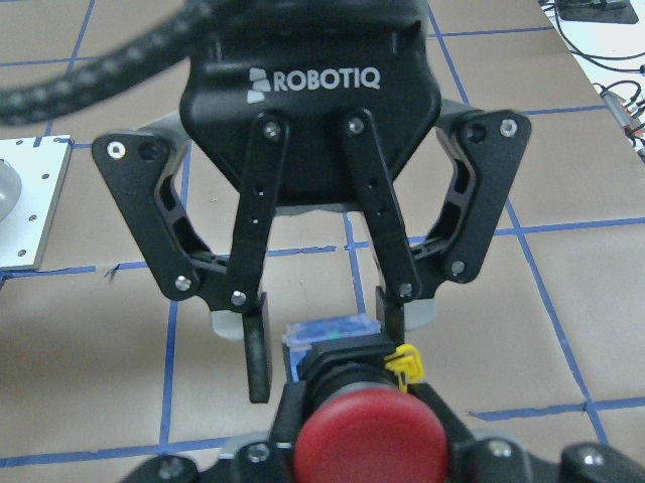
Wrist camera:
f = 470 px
The range from the camera to the point at [82, 298] is 598 millimetres.
Seen from the camera, the point at [75, 382] lies at a depth of 537 millimetres.
For the point at [478, 94] versus the point at [261, 223], the deeper object is the point at [478, 94].
In terms of distance to the camera, between the point at [569, 103] and the point at [515, 22] the larger belongs to the point at [515, 22].
The point at [75, 382] lies at a distance from the point at [569, 103] of about 866 millimetres.
